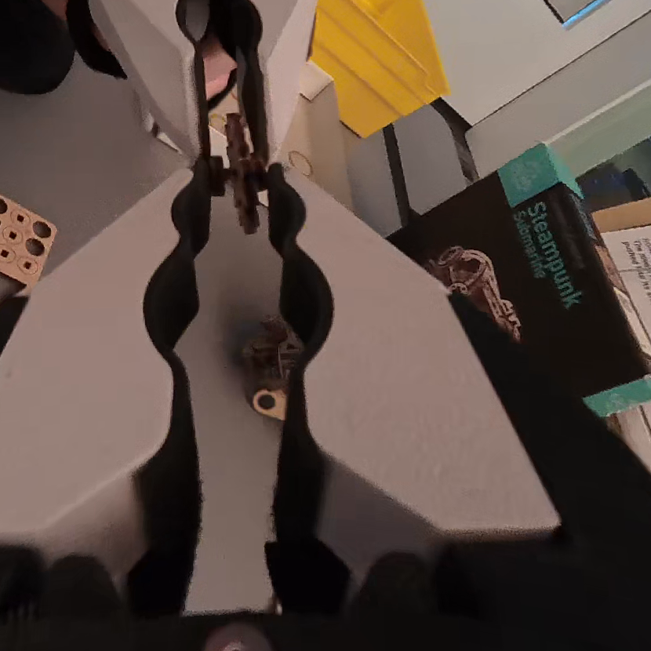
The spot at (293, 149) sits 544mm from the camera.
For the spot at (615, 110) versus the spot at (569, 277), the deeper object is the spot at (615, 110).
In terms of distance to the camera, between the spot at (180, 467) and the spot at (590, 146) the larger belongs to the spot at (590, 146).
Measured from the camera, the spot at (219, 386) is 370mm away.
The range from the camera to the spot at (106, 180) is 357mm.
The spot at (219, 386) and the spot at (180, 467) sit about 296mm from each other.
